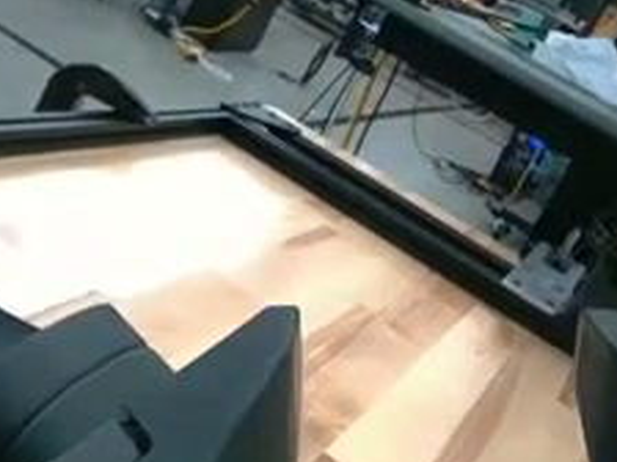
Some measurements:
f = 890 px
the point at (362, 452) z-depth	18.3 in.
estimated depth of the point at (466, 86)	43.6 in.
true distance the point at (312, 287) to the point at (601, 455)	20.6 in.
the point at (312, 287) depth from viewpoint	24.2 in.
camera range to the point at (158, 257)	21.6 in.
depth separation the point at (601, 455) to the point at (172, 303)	16.3 in.
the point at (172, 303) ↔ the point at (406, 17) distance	27.9 in.
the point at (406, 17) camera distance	43.9 in.
